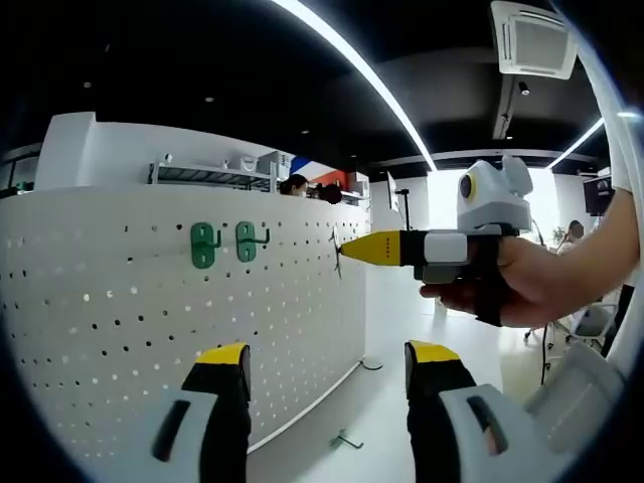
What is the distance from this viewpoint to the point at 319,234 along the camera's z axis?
33.0 centimetres

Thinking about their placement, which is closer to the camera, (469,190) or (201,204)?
(469,190)

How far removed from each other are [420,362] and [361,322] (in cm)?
40.4

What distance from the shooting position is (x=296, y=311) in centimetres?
28.9

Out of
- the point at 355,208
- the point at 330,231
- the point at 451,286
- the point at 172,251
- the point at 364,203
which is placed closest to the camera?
the point at 172,251

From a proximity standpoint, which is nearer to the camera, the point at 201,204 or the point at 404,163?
the point at 201,204

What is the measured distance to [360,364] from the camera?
45.7 centimetres

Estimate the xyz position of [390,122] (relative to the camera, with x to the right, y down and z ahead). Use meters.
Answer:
(1.099, -2.079, 3.023)

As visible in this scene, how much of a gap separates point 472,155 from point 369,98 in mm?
3194

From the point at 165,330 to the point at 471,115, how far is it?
4254mm

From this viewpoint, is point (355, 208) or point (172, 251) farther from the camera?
point (355, 208)

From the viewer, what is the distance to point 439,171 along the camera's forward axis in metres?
4.74

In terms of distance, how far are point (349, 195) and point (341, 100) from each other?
2.04 meters

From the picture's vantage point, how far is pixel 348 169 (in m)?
4.96

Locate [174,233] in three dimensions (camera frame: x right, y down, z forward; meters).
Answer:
(-0.136, -0.011, 0.157)

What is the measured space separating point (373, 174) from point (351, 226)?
5.29 meters

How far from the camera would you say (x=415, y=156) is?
441.7cm

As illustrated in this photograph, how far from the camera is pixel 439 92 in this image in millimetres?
2111

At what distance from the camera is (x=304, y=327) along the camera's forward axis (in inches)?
11.94

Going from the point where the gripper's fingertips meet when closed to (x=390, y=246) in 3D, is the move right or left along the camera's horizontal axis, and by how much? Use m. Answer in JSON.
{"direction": "right", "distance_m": 0.049}

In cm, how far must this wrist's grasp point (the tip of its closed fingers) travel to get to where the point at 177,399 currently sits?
9.3

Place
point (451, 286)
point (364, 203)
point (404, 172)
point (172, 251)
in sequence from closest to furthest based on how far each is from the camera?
1. point (172, 251)
2. point (451, 286)
3. point (364, 203)
4. point (404, 172)

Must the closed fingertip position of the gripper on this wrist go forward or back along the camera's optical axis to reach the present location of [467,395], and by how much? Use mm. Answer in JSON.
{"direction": "back", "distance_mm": 77}

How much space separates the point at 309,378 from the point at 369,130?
3.81 m

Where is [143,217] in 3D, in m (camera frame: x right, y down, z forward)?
(-0.155, -0.024, 0.131)

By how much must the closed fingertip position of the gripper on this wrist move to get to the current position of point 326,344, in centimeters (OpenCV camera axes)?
(0.4, 12.5, 22.7)

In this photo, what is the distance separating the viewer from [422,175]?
4940 millimetres
